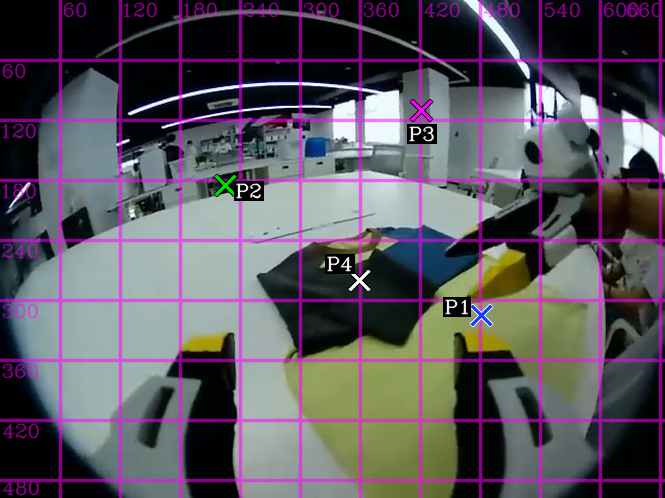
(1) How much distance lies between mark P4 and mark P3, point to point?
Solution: I'd say 454.4 centimetres.
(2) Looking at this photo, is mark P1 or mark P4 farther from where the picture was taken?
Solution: Mark P4 sits farther back.
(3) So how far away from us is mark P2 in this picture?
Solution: It's 284.7 centimetres away.
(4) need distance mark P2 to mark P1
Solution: Estimated: 339.4 centimetres.
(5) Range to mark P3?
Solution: It's about 357.3 centimetres away.
